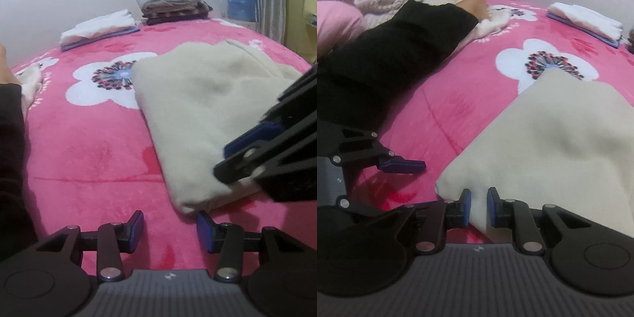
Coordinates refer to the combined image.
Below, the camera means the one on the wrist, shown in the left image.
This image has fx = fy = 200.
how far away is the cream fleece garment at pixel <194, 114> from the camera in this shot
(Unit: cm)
The depth is 18.8 centimetres.
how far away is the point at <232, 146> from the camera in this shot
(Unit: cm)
The depth is 15.1 centimetres.
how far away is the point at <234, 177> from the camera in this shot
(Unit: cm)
The depth is 13.8 centimetres.
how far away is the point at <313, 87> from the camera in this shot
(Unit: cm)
The depth is 8.8 centimetres.
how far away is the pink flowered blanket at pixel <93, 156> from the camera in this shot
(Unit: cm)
The depth is 22.4 centimetres.
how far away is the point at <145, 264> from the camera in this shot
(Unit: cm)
The depth is 14.3 centimetres.
